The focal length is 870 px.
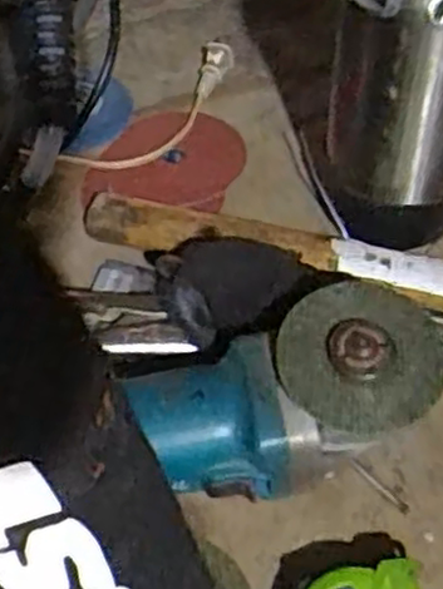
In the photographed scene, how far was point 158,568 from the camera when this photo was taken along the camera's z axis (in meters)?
0.270

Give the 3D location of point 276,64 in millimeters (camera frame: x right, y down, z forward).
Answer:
(44, -181, 673)

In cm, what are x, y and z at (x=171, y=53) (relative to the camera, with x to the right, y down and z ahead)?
(-4.0, -19.2, 67.7)

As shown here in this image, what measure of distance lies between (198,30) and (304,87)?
0.104m

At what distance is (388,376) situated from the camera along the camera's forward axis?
1.378ft

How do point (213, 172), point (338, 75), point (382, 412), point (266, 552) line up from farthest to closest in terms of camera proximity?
point (338, 75) > point (213, 172) > point (266, 552) > point (382, 412)

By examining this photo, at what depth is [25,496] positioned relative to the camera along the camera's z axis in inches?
9.17

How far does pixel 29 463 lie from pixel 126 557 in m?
0.046

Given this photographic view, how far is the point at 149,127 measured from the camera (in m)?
0.625

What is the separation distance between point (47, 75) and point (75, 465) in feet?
0.709

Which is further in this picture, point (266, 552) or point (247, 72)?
point (247, 72)

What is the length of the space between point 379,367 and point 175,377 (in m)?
0.104

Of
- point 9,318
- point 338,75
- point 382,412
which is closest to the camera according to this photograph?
point 9,318

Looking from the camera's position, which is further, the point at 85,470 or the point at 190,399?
the point at 190,399

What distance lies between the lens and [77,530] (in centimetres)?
24.4

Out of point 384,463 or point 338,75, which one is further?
point 338,75

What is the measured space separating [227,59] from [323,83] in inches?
2.96

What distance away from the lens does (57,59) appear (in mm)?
388

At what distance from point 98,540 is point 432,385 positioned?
215 mm

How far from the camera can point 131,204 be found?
1.821 ft

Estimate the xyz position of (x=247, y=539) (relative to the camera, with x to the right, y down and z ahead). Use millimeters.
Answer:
(13, 123, 469)

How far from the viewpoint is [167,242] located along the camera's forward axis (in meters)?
0.545

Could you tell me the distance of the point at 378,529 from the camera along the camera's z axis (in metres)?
0.471
